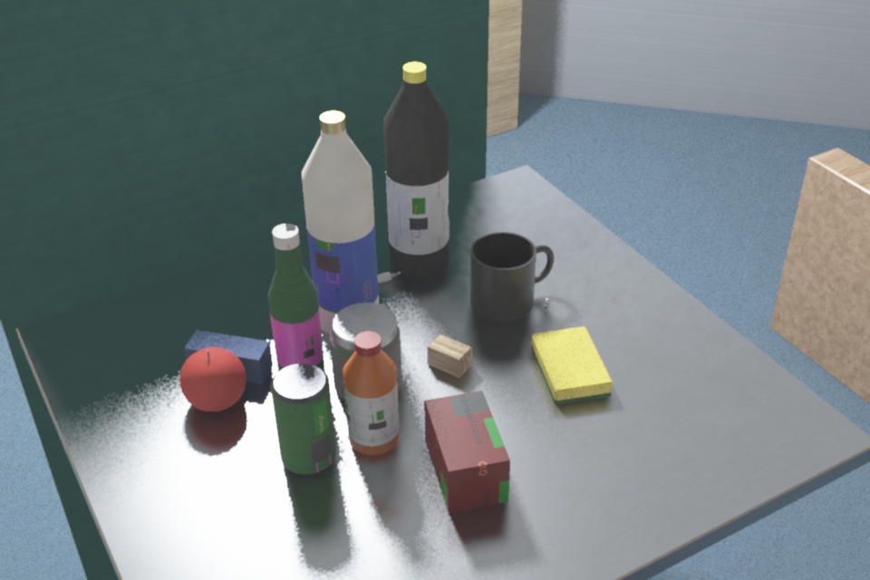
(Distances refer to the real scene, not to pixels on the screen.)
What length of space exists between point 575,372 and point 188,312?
54.9 cm

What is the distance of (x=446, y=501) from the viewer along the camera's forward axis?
1.208 meters

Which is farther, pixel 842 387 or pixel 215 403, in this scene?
pixel 842 387

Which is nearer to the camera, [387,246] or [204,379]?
[204,379]

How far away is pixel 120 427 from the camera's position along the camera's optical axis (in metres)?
1.321

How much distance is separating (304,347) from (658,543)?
1.569ft

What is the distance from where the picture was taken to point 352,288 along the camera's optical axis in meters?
1.407

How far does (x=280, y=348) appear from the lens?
4.355 ft

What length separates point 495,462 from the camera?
117.5 cm

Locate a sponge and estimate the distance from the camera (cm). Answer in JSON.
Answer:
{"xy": [571, 365], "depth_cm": 136.5}

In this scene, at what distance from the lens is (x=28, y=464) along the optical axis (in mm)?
2478

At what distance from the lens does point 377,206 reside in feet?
6.173

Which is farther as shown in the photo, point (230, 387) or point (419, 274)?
point (419, 274)

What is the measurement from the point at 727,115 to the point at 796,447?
2.675 metres

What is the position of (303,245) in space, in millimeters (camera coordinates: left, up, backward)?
(200, 68, -1627)

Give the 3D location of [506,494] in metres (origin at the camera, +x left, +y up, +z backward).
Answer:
(-0.080, -0.231, -1.210)

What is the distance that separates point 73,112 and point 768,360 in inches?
39.82

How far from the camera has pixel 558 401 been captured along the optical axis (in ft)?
4.398
